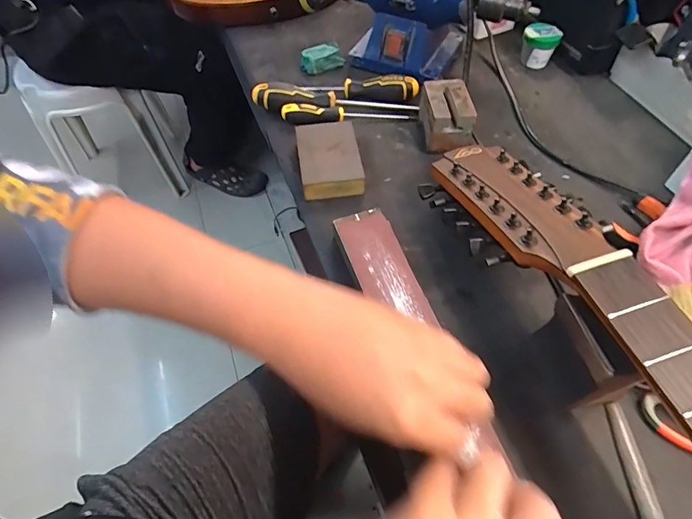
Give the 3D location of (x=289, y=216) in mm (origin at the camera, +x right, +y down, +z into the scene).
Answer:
(-192, -149, 1471)

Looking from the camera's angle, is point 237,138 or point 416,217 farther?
point 237,138

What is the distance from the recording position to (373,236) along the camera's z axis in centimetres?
42.2

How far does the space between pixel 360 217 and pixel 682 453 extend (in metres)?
0.329

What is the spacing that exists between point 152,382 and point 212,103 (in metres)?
0.879

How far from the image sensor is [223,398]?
563 mm

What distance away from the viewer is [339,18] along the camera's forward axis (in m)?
0.735

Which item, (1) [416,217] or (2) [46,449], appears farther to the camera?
(2) [46,449]

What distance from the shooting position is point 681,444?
323mm

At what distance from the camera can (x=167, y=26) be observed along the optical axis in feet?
3.153

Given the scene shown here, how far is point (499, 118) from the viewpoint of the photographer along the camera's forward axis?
22.60 inches

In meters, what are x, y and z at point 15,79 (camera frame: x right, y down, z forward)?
(-0.826, -0.448, 1.067)

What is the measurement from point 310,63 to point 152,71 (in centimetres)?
68.7

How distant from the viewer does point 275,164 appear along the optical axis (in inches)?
59.65

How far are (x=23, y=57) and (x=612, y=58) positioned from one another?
1.271 m

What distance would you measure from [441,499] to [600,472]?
0.174 meters

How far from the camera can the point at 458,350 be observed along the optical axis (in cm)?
28.6

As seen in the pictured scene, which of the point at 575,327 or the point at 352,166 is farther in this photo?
the point at 352,166

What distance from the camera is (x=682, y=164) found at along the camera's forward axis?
18.39 inches

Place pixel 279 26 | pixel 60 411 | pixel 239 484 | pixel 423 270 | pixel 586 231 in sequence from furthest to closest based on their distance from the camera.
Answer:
pixel 60 411 → pixel 279 26 → pixel 239 484 → pixel 423 270 → pixel 586 231

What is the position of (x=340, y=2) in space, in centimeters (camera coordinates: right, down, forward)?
(-1.0, -45.8, 76.1)

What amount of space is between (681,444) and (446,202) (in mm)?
272

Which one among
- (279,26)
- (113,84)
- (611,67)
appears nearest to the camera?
(611,67)
